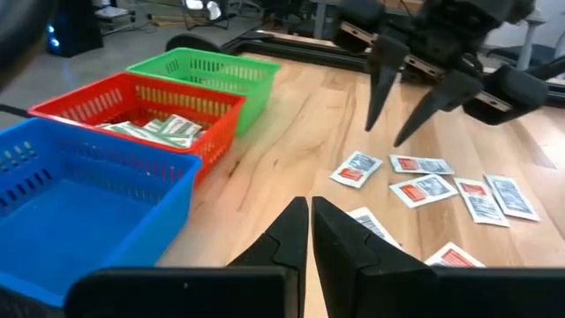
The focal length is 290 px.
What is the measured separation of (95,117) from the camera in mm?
288

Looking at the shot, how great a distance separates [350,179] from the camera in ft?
0.936

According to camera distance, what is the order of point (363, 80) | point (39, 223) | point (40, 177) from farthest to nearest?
point (363, 80), point (40, 177), point (39, 223)

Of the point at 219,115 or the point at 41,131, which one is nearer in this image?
the point at 41,131

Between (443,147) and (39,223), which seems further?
(443,147)

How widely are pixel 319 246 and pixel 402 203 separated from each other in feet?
0.650

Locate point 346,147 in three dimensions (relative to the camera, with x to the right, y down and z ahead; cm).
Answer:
(7.2, -1.6, 33.1)

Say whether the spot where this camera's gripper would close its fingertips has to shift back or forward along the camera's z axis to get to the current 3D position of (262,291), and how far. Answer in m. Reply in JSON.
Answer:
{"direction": "back", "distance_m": 0.074}

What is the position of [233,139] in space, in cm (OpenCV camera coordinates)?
(-5.4, -2.4, 30.7)

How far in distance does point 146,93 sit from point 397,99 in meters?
0.361

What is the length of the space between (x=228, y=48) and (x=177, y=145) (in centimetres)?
34.7

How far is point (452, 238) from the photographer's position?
23.5 centimetres

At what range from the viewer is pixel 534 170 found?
32.1 cm

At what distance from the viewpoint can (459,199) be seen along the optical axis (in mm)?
275

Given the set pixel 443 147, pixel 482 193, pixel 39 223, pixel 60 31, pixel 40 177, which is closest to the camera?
pixel 39 223

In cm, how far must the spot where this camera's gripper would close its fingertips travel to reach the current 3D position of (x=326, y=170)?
18.8

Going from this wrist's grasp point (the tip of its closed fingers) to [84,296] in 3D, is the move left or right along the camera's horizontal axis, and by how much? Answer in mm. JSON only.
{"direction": "left", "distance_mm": 35}

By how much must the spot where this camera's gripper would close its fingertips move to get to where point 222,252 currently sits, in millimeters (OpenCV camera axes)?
(-55, 47, 99)

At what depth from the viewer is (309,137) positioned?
0.343m

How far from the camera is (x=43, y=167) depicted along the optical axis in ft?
0.766

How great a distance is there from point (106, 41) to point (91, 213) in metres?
3.898

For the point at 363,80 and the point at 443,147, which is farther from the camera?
the point at 363,80

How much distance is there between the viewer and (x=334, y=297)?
0.078m

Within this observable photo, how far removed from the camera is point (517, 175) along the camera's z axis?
31.3 centimetres

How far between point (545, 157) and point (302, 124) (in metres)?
0.301

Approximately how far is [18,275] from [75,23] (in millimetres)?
3560

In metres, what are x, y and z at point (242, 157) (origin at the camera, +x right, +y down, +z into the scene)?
(-0.044, -0.004, 0.301)
